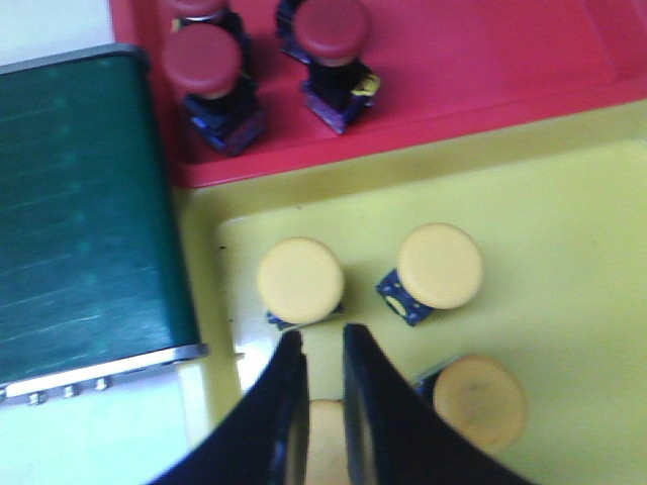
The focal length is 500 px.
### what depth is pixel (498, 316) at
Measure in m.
Roughly 0.287m.

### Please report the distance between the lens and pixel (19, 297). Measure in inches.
Roughly 8.6in.

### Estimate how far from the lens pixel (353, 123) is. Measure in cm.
Roughly 31.7cm.

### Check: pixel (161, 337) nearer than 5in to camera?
No.

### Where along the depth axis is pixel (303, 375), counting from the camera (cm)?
Roughly 10.9cm.

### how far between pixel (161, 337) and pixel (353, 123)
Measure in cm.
Roughly 17.7cm.

